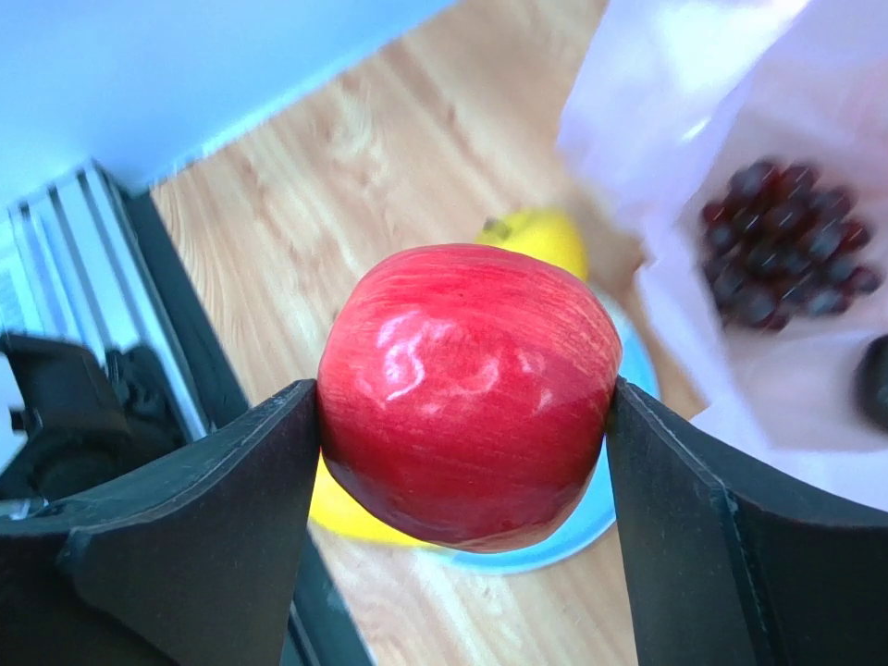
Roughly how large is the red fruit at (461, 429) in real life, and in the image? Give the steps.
Physical size ≈ 6.7 cm
Edges: (449, 547), (481, 245)
Apparent size = √((481 − 449)² + (547 − 245)²) = 304 px
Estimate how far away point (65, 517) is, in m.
0.069
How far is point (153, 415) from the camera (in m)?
0.429
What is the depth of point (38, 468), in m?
0.299
